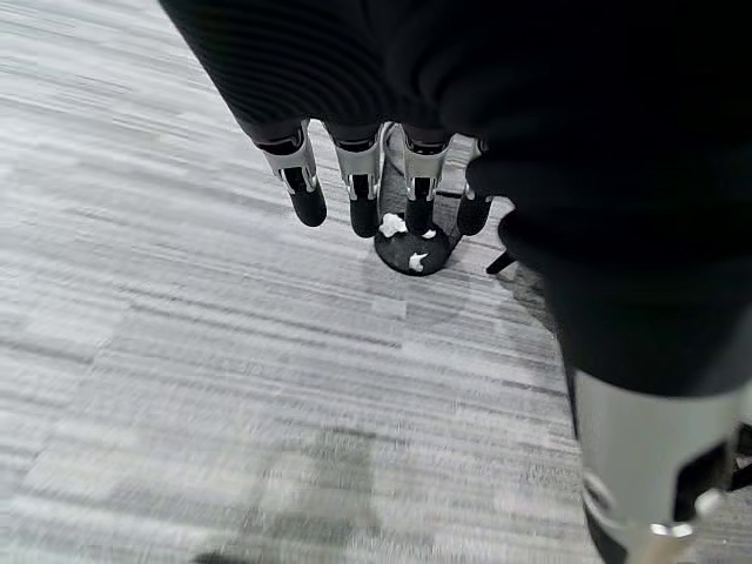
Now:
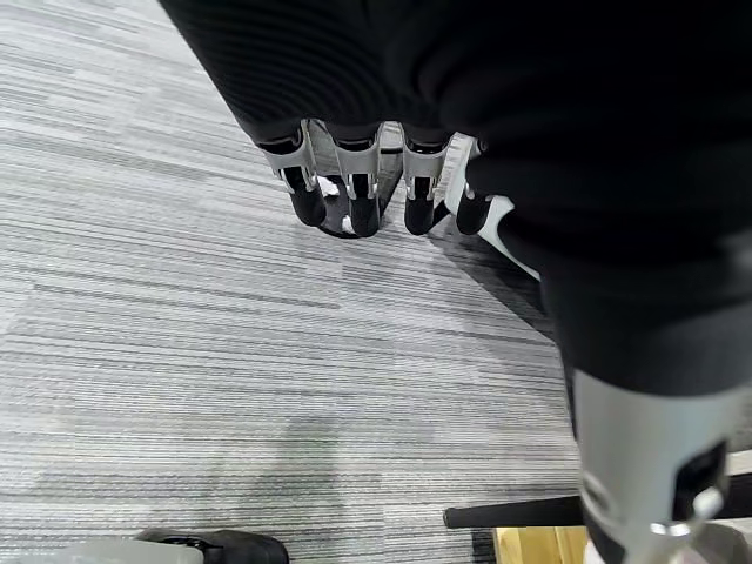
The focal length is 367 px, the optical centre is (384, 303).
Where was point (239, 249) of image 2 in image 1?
[310, 282]
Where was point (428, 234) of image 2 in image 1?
[497, 275]
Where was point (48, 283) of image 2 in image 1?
[143, 304]
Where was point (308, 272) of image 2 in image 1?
[373, 308]
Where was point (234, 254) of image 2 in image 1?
[306, 286]
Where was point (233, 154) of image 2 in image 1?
hidden
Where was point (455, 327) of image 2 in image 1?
[524, 379]
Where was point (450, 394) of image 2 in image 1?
[516, 455]
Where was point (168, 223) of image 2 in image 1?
[251, 254]
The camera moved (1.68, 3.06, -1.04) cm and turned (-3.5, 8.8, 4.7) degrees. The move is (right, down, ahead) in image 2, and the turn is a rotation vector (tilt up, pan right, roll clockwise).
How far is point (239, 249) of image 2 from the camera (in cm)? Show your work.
In image 1: (310, 282)
Lens distortion: small
With the camera's turn undone = (310, 282) rotated by (3.5, -8.8, -4.7) degrees = (246, 267)
Shift in y = 267 − 249 = 18 px
Pixels from centre = 267 − 303 = -36 px
Depth = (focal length × move down − pixels from centre × move ahead) / shift = (367 × 3.06 − (-36) × (-1.04)) / 18 = (1123.02 − 37.44) / 18 = 1085.58 / 18 = 60.3 cm
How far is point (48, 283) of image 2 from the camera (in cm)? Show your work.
In image 1: (143, 304)
Lens distortion: small
With the camera's turn undone = (143, 304) rotated by (3.5, -8.8, -4.7) degrees = (53, 305)
Shift in y = 305 − 283 = 22 px
Pixels from centre = 305 − 303 = 2 px
Depth = (focal length × move down − pixels from centre × move ahead) / shift = (367 × 3.06 − 2 × (-1.04)) / 22 = (1123.02 − (-2.08)) / 22 = 1125.1 / 22 = 51.1 cm
